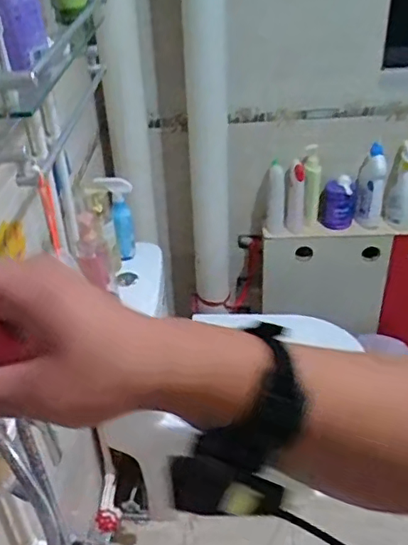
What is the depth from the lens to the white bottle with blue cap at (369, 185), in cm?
164.9
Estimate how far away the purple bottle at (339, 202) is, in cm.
169.5
